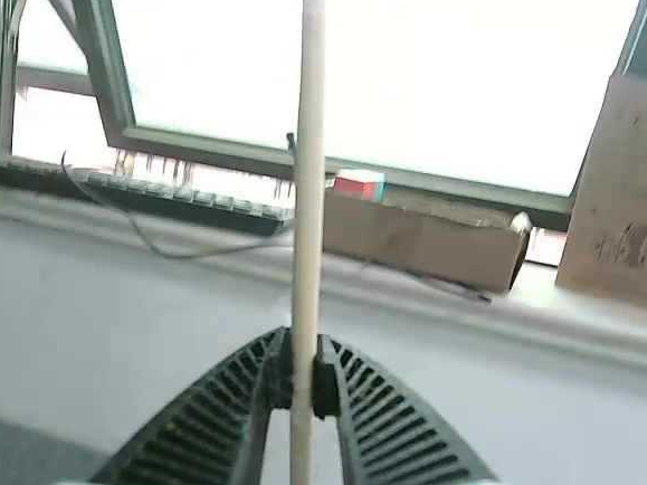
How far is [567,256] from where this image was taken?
454 mm

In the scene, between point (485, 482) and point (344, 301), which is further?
point (344, 301)

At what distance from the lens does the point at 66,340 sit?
1.846 feet

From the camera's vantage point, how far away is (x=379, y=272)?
42.4 centimetres

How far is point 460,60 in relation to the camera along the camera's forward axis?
0.70 m

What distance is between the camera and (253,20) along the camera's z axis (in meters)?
0.79

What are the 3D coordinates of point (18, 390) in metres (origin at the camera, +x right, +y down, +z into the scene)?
(-0.352, 0.171, 0.592)

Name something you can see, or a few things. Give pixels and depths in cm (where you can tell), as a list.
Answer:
- window (416, 66)
- cardboard box (628, 189): 42.8 cm

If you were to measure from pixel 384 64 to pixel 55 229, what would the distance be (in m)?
0.49

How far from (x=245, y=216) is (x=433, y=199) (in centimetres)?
39.9

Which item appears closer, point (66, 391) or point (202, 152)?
point (66, 391)

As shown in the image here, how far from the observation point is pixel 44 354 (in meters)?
0.57

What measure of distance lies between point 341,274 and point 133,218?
0.20 metres

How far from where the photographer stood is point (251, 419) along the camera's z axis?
0.10 m

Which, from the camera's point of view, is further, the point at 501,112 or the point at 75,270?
the point at 501,112

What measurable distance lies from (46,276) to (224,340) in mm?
216

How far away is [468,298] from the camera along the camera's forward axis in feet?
1.31

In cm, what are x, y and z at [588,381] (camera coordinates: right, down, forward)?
(21.8, 11.5, 41.0)
